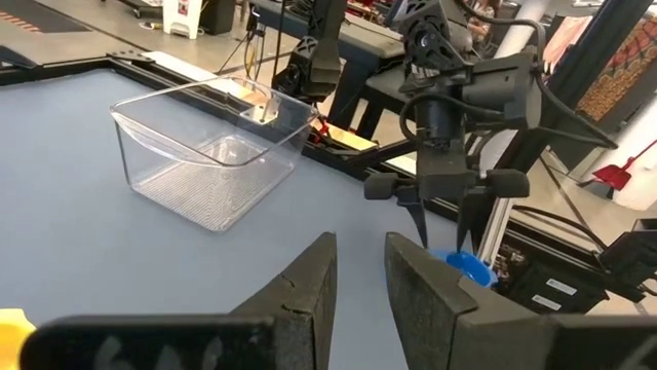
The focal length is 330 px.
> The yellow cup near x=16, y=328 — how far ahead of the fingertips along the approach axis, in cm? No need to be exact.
8 centimeters
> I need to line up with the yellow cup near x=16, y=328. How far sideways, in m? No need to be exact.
left by 0.23 meters
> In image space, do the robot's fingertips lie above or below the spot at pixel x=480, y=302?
above
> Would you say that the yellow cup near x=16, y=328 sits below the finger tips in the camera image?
yes
